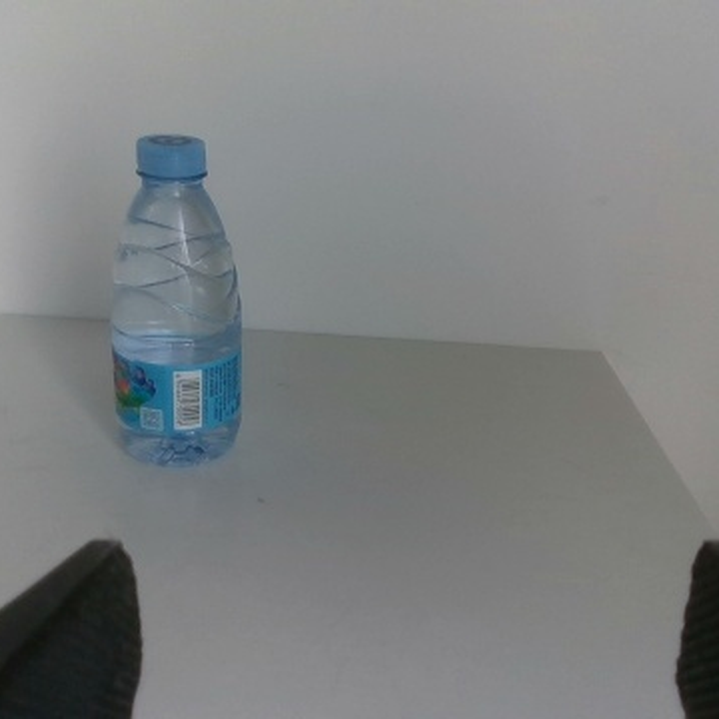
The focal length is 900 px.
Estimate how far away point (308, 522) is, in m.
0.452
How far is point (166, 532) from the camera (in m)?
0.434
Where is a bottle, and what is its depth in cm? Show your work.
Position in the image: (176, 302)
Edge pixels: (176, 136), (176, 464)
Apparent size = 464 - 136 = 328 px
True size ~ 17.1 cm
Depth = focal length * true size / apparent size = 900 * 17.1 / 328 = 46.9 cm
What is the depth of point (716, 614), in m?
0.108
